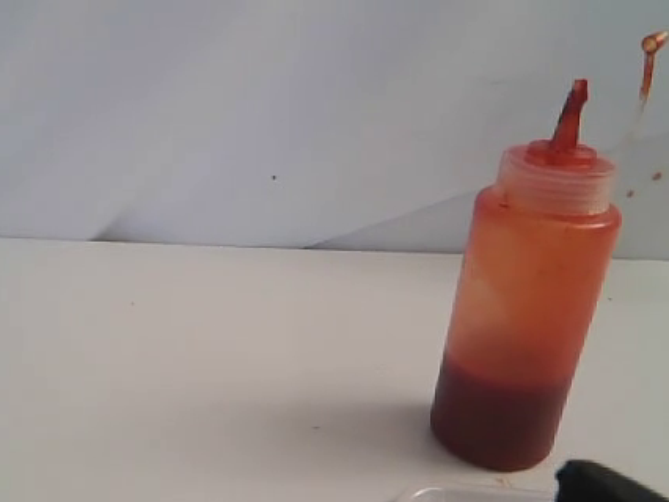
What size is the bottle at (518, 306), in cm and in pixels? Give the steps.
Actual span ~ 20.9 cm
Edge pixels: (471, 461), (587, 87)
Span in the image = sqrt((587 - 471)**2 + (461 - 87)**2) = 392 px
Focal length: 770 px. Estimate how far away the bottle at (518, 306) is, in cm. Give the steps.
Distance from the camera = focal length * actual span / span in the image = 770 * 20.9 / 392 = 41.1 cm
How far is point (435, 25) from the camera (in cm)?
62.5
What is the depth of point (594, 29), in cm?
63.1
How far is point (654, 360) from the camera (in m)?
0.568
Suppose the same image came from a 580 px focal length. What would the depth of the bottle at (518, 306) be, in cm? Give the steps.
Distance from the camera = focal length * actual span / span in the image = 580 * 20.9 / 392 = 30.9 cm
